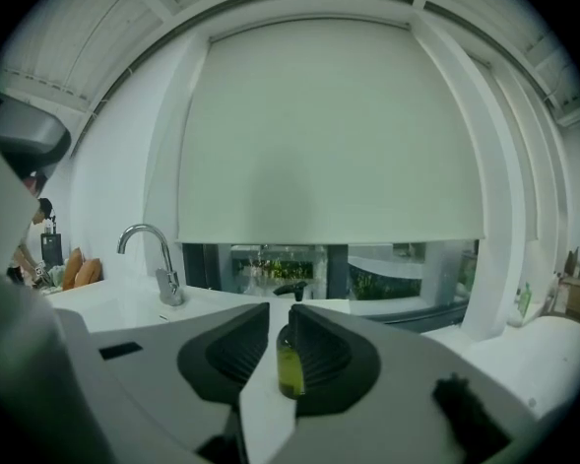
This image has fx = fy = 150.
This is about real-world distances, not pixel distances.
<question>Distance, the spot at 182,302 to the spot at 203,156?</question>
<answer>Around 24.2 in</answer>
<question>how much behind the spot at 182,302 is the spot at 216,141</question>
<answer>Around 7.8 in</answer>
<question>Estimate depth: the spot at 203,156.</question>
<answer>Around 22.9 in</answer>
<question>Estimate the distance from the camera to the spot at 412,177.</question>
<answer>Around 17.8 in</answer>
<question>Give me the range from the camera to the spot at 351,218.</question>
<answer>Around 19.6 in</answer>
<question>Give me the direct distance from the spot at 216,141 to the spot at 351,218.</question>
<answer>Around 26.1 in</answer>
